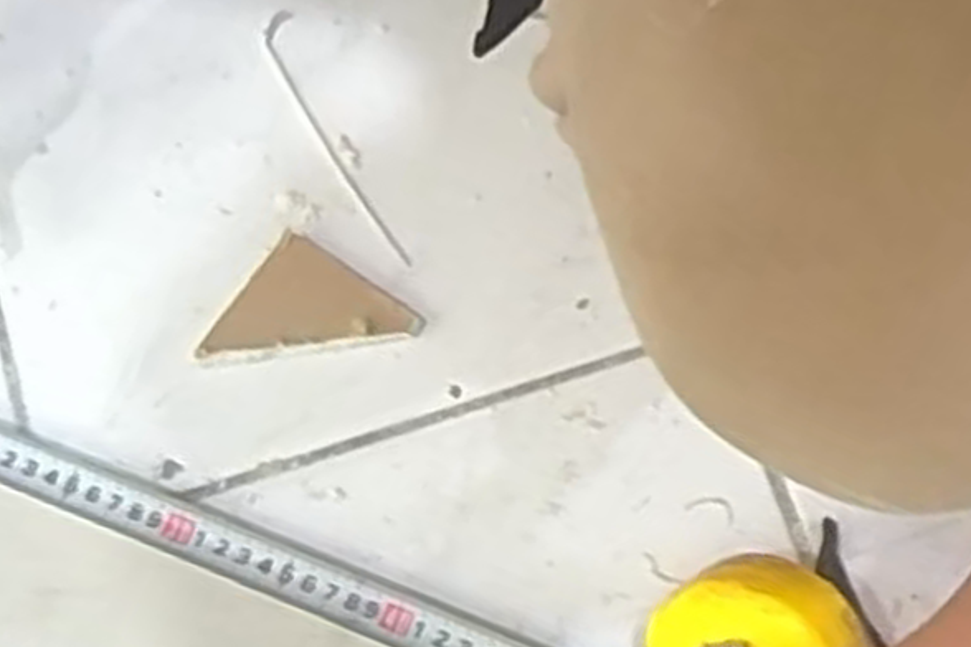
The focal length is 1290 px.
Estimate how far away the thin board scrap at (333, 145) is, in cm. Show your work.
Opposite edges: (276, 11), (401, 269)
Real size: about 13.1 cm
Apparent size = sqrt((401 - 276)^2 + (269 - 11)^2) = 287 px
Depth = focal length * real size / apparent size = 1290 * 13.1 / 287 = 58.9 cm
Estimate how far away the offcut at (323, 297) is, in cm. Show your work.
Opposite edges: (192, 354), (424, 319)
Real size: about 10.2 cm
Apparent size = sqrt((424 - 192)^2 + (354 - 319)^2) = 235 px
Depth = focal length * real size / apparent size = 1290 * 10.2 / 235 = 56.0 cm
